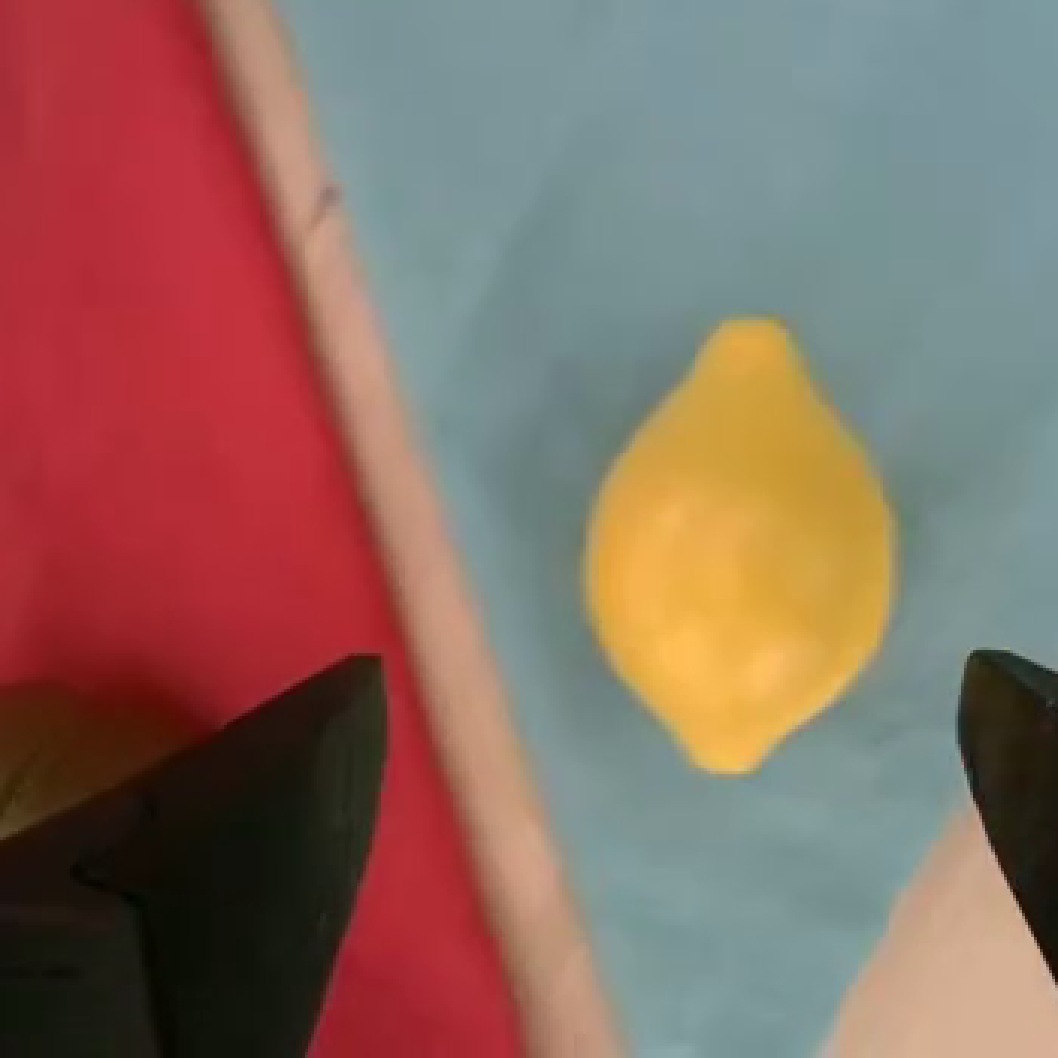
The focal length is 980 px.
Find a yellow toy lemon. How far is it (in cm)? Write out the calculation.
Position in the image: (742, 545)
Opposite edges: (606, 659), (862, 442)
Apparent size = √((862 - 606)² + (659 - 442)²) = 336 px
Real size ≈ 4.6 cm
Depth = focal length × real size / apparent size = 980 × 4.6 / 336 = 13.4 cm
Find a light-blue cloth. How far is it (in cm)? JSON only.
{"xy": [1005, 243], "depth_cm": 14.6}
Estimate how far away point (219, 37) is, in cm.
15.9
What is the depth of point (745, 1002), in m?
0.174
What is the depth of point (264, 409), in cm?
16.4
